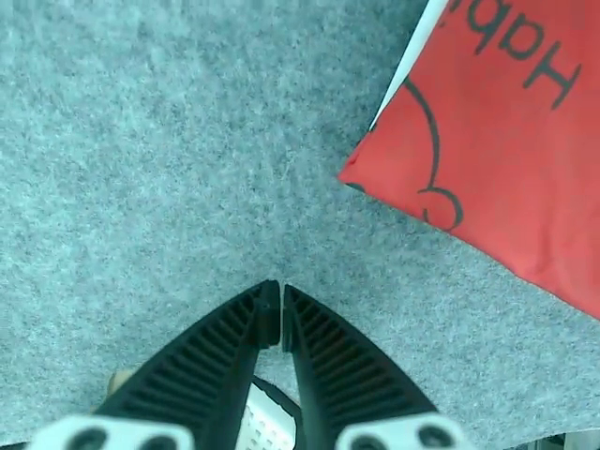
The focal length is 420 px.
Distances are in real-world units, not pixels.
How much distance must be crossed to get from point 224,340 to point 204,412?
0.078 ft

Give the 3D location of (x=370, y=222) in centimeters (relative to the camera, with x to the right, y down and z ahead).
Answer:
(3.2, -0.2, 21.4)

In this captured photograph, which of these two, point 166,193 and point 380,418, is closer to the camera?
point 380,418

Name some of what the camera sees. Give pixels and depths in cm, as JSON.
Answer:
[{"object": "red shirt", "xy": [506, 141], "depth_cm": 16.2}]

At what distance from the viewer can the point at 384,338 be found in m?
0.244

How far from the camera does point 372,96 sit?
18.8 centimetres

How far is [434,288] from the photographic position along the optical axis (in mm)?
228

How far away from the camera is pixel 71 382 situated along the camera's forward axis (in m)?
0.271

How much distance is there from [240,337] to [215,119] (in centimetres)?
12.1

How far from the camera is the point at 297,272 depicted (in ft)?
0.749

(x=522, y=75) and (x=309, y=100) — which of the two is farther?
(x=309, y=100)

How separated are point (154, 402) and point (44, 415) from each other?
268 mm

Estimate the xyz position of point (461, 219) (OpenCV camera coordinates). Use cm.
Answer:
(6.5, -0.2, 17.9)

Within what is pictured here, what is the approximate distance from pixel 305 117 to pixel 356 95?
0.082ft

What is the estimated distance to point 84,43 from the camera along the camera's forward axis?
18.5cm

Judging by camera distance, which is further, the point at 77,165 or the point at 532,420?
the point at 532,420

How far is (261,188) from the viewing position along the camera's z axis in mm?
209

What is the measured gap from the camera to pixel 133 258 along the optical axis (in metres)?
0.230
